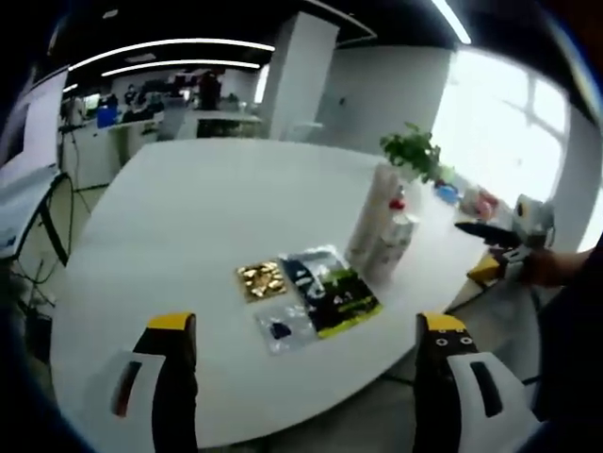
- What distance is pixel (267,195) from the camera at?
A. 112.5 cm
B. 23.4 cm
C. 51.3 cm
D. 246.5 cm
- C.
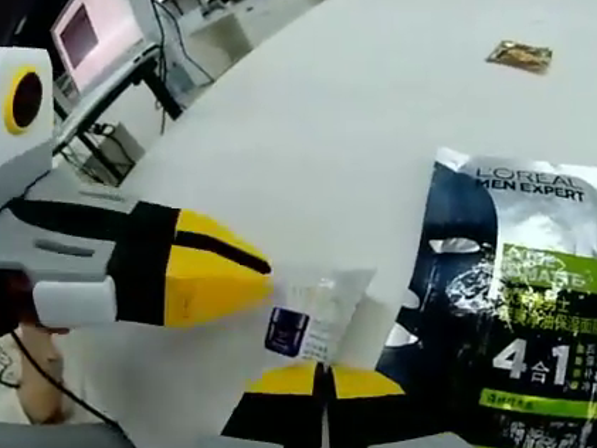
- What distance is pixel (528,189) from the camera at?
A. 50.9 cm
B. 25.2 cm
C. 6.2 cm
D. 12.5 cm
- D.
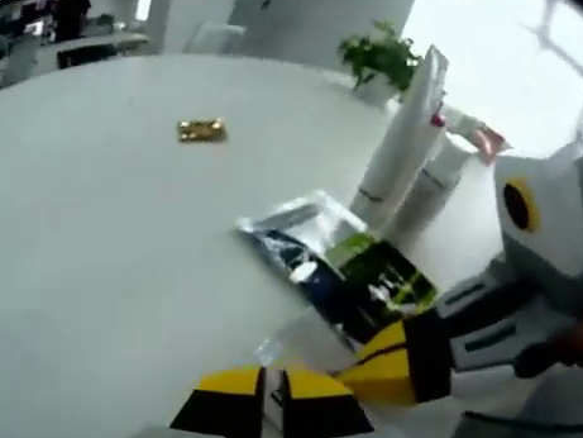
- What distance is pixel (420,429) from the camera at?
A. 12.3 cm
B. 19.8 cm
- A.
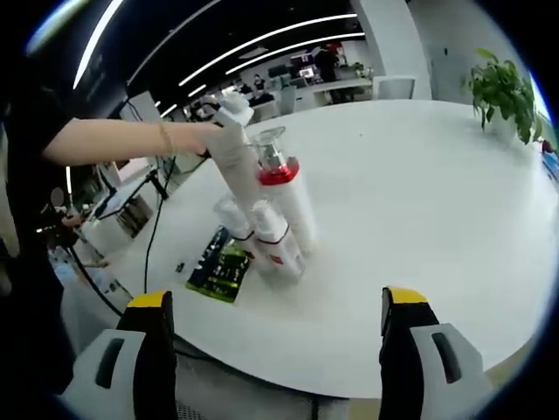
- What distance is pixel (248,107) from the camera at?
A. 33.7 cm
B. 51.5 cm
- A.
